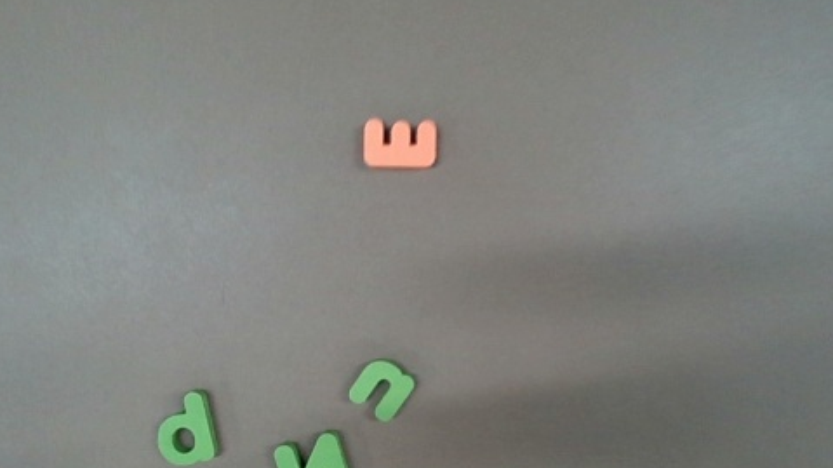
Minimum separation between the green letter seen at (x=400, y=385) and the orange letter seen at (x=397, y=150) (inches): 3.4
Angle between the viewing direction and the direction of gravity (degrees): 2
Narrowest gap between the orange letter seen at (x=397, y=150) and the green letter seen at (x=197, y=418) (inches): 5.0
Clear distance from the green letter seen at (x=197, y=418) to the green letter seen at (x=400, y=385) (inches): 2.5
